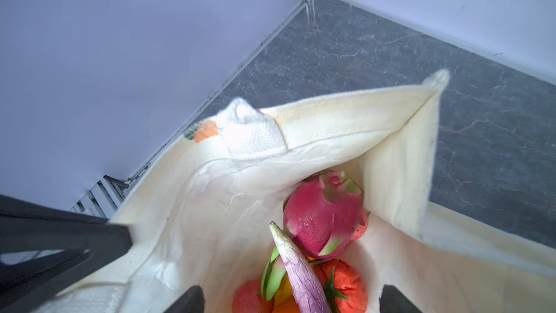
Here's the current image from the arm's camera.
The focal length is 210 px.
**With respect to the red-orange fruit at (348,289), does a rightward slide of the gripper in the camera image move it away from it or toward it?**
toward it

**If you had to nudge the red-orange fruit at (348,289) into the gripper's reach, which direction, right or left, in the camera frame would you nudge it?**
left

